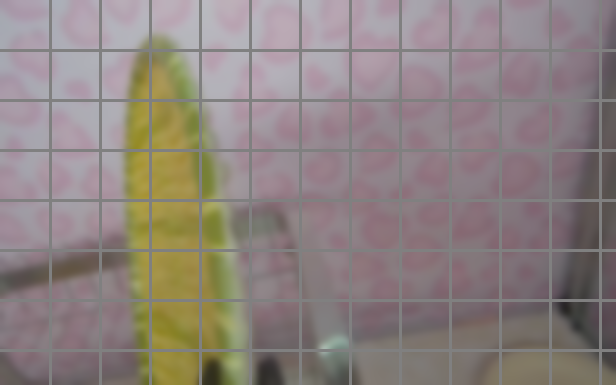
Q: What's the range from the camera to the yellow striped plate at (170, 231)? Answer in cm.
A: About 15.9 centimeters.
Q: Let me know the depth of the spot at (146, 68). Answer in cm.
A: About 14.3 centimeters.
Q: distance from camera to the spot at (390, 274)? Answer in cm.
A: Somewhere near 72.5 centimeters.
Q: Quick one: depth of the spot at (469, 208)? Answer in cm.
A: Its depth is about 67.6 centimeters.
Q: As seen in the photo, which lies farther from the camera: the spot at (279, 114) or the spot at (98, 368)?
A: Probably the spot at (98, 368).
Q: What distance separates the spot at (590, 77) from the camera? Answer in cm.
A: About 58.6 centimeters.
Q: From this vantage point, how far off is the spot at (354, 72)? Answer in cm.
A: Somewhere near 53.9 centimeters.
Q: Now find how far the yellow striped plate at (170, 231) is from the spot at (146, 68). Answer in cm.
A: Around 6.3 centimeters, point to point.
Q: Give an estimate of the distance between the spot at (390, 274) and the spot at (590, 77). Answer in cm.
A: Estimated: 38.5 centimeters.
